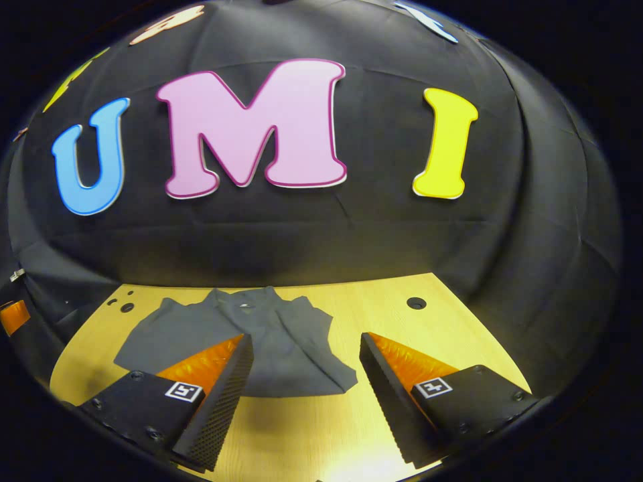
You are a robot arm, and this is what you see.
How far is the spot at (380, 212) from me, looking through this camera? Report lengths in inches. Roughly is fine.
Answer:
Depth: 19in.
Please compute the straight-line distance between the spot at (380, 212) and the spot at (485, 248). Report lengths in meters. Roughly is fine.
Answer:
0.46m
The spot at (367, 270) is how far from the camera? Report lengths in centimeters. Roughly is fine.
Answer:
That's 58cm.
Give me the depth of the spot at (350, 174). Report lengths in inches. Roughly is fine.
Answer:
Depth: 16in.
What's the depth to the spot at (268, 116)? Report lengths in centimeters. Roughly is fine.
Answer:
About 31cm.
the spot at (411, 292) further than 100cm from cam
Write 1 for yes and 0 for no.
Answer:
0
